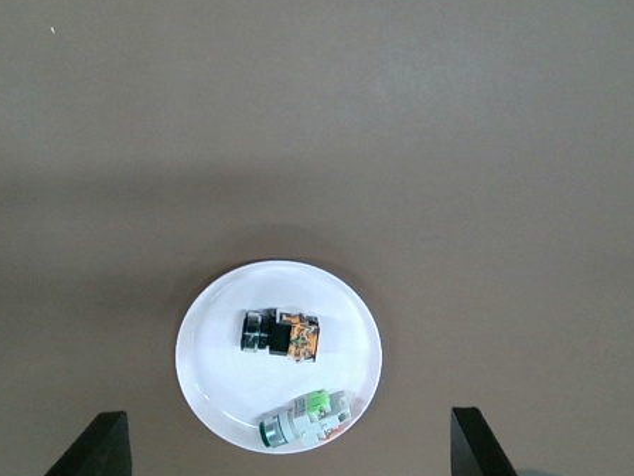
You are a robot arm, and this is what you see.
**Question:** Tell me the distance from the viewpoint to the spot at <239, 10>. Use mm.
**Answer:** 448 mm

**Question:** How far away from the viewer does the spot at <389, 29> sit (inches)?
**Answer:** 17.8 in

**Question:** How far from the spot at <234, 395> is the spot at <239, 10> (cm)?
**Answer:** 34.2 cm

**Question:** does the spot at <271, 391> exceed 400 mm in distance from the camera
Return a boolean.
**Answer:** true

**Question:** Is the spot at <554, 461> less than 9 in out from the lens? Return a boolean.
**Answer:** false

